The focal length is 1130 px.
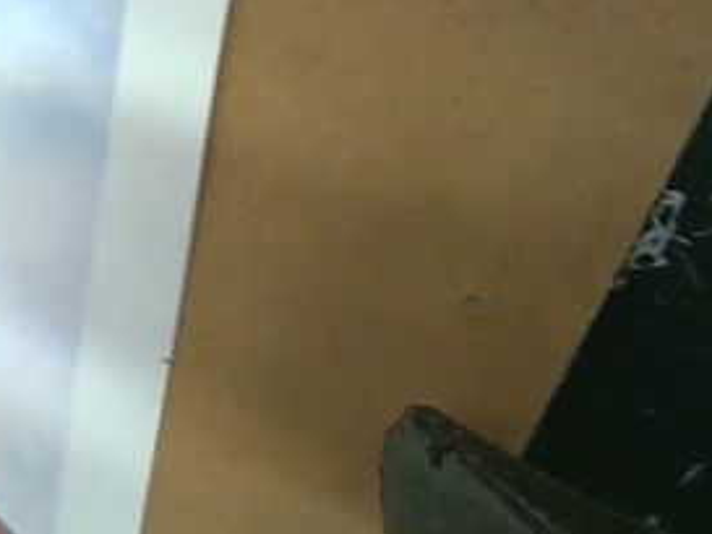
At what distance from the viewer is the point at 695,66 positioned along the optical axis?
0.139 metres

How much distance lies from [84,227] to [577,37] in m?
0.078

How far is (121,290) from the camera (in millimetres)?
175

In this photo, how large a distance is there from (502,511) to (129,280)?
8.3 centimetres

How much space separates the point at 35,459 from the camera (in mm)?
191

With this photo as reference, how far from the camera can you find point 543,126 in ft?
0.480

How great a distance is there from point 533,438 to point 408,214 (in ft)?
0.111

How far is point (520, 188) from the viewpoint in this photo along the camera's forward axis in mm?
149

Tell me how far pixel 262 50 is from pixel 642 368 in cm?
6.4

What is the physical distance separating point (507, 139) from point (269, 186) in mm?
33

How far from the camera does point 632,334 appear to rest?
14.8 cm

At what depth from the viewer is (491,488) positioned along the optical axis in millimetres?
114

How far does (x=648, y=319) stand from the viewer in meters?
0.147

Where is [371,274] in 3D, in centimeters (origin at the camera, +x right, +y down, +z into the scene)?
(0.1, 0.1, 15.9)

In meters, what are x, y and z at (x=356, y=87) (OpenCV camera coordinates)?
(-0.001, -0.024, 0.153)

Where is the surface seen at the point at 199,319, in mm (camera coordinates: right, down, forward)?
(-24, 8, 171)

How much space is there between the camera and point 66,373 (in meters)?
0.183
